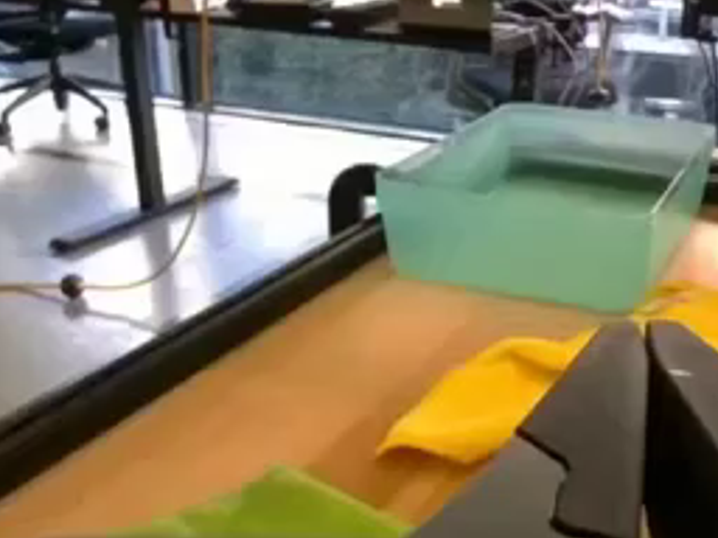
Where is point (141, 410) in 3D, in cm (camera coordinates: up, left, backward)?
(-6.9, 10.3, -48.8)

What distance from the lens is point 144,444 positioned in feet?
1.513

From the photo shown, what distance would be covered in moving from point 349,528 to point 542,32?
225.4 cm

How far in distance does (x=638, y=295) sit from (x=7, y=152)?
4.123m

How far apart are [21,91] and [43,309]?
2.016 metres

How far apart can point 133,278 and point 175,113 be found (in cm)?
174.4

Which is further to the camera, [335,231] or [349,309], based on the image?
[335,231]

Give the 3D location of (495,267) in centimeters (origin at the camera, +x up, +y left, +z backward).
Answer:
(0.1, -8.8, -58.2)

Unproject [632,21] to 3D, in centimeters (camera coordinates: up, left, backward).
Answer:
(83.9, -91.5, -291.8)

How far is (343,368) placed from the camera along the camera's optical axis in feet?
1.668

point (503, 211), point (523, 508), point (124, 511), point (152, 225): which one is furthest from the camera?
point (152, 225)

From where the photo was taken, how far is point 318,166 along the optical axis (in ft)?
12.914

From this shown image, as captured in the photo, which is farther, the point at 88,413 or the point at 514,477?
the point at 88,413

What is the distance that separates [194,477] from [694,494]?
370 millimetres

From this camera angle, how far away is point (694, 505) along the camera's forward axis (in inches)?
3.18

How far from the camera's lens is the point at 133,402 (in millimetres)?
490

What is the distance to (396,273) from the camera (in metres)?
0.626

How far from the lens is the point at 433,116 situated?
3.941 meters

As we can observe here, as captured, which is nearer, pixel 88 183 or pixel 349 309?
pixel 349 309

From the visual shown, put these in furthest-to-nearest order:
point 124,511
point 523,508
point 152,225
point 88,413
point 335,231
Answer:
point 152,225
point 335,231
point 88,413
point 124,511
point 523,508

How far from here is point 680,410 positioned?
83 millimetres

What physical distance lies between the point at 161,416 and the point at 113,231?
2.942 m

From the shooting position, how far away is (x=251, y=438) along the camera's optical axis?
457mm
